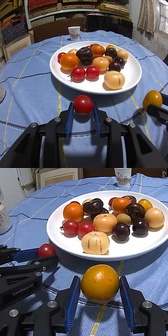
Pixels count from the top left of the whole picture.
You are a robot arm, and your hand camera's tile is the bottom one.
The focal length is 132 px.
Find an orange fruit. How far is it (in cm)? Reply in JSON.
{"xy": [100, 283], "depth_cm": 10.9}
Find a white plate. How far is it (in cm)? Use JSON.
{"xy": [161, 239], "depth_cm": 18.0}
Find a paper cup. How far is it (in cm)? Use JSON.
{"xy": [122, 175], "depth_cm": 45.7}
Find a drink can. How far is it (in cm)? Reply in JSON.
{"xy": [1, 221], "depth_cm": 31.3}
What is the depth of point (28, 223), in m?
0.347
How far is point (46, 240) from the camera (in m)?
0.271
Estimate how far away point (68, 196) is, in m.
0.464
